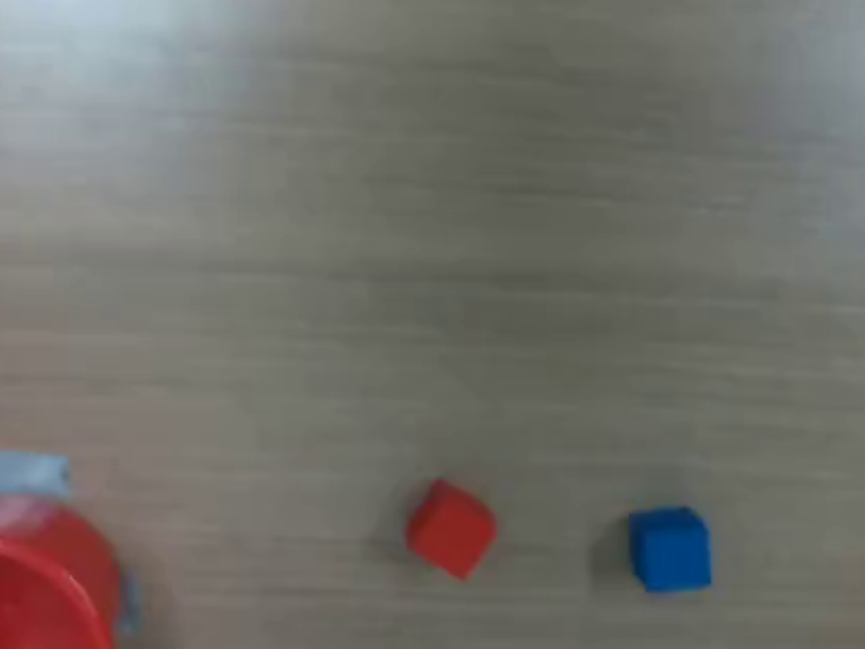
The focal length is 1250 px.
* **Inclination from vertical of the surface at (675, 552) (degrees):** 84
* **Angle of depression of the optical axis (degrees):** 79
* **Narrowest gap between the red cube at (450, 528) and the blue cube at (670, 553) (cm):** 5.9
